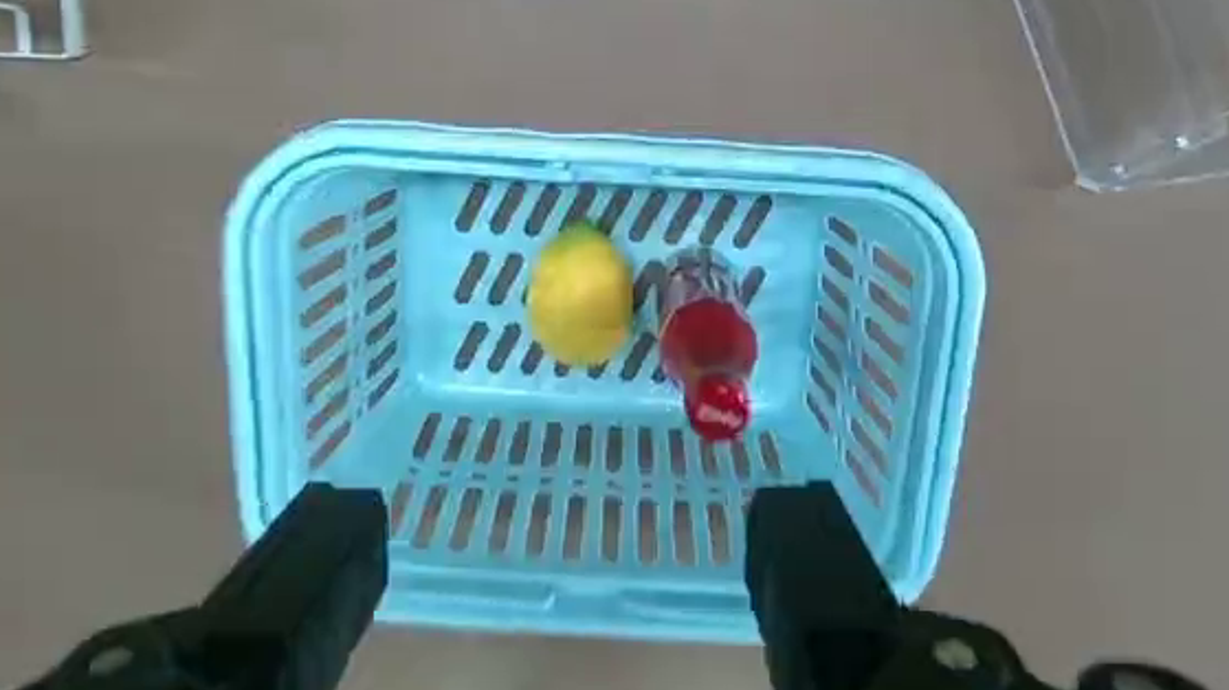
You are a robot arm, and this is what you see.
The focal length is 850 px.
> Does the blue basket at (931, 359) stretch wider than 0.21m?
Yes
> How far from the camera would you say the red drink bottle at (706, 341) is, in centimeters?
About 40.1cm
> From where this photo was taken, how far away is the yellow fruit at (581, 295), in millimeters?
About 487mm
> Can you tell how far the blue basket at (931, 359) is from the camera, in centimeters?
About 37.2cm
